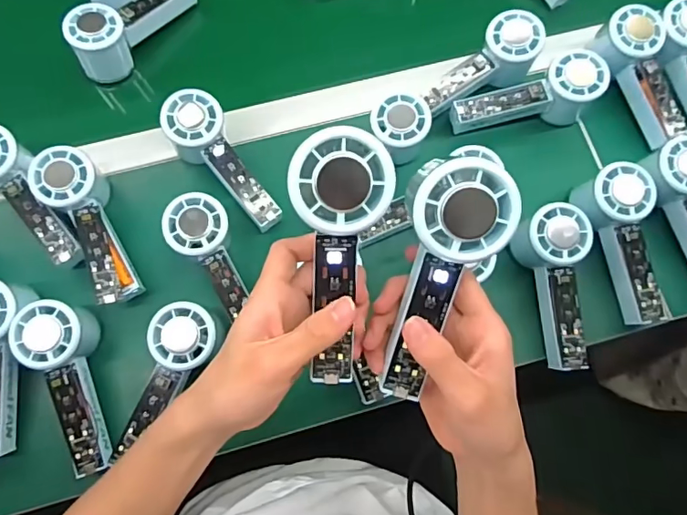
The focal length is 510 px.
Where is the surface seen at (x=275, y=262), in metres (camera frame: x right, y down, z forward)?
(-0.042, 0.003, 0.307)

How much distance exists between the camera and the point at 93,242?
1.499 feet

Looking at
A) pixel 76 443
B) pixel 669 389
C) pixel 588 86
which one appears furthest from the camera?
pixel 669 389

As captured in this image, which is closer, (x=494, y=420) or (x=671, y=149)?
(x=494, y=420)

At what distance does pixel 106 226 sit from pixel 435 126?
36.0cm

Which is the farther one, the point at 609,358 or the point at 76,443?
the point at 609,358

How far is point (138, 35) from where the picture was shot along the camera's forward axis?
1.793 ft

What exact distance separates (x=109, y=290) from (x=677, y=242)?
1.829ft

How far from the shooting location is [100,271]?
1.486 ft

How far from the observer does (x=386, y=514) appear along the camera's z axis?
0.461 meters

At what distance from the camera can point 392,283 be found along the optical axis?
33.0 centimetres

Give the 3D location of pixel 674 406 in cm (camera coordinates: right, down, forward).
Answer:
(66.0, 29.9, 104.1)

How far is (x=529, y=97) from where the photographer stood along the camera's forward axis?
53.1 cm

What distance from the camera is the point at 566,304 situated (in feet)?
1.574

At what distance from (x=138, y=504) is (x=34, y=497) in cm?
19.4

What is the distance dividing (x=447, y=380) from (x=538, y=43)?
39.6 cm

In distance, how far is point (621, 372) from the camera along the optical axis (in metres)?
1.184

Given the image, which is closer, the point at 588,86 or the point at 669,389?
the point at 588,86

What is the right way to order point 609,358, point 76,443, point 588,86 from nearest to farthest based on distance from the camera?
point 76,443 < point 588,86 < point 609,358

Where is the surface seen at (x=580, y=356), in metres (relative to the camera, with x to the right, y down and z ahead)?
(0.214, 0.090, 0.469)

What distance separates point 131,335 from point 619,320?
18.88 inches

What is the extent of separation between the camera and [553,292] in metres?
0.478

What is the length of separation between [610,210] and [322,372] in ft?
1.100
